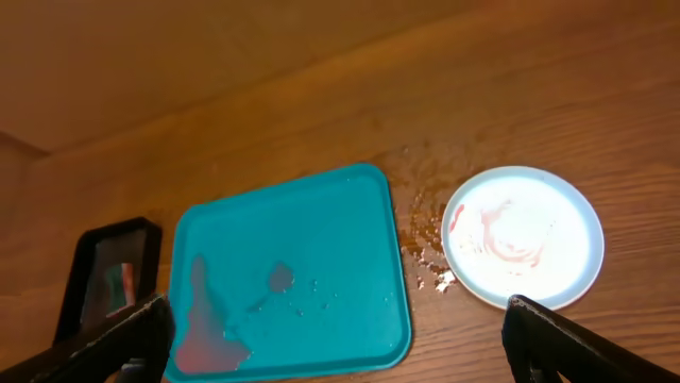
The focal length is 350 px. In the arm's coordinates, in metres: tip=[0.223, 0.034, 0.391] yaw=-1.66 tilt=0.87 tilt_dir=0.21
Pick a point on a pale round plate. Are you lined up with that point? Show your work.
Pale round plate: pixel (523, 236)
Spot straight below the gripper: (439, 330)
Offset right in the picture ≈ 0.118 m
Offset up in the picture ≈ 0.111 m
Picture right, in the arm's axes = (cos(yaw), sin(yaw)) = (cos(-1.66), sin(-1.66)) = (-0.089, -0.996)
Picture up, in the arm's axes = (-sin(yaw), cos(yaw)) = (0.996, -0.089)
Move = offset right × picture right + offset up × picture up = 0.118 × (-0.089, -0.996) + 0.111 × (0.996, -0.089) = (0.100, -0.127) m
Target = tip + move = (0.223, 0.034) + (0.100, -0.127) = (0.323, -0.093) m
Length of the move = √(0.100² + (-0.127)²) = 0.162 m
Lined up (within 0.02 m)? 0.162 ≥ 0.02, so no
